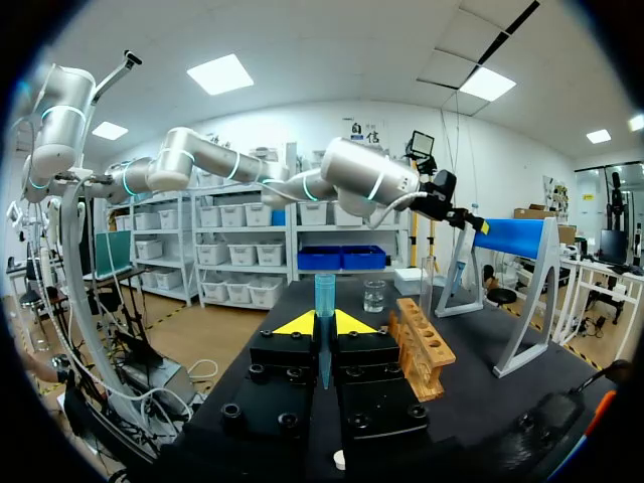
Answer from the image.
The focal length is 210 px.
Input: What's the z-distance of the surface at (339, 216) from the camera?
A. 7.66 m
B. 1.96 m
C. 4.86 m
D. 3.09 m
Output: B.
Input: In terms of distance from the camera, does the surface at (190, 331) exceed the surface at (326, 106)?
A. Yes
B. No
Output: B.
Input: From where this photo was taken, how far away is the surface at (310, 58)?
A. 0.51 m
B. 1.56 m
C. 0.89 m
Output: B.
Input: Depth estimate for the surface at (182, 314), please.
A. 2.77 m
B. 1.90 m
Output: B.
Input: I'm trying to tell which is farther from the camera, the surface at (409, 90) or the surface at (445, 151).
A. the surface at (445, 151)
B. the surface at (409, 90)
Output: A.
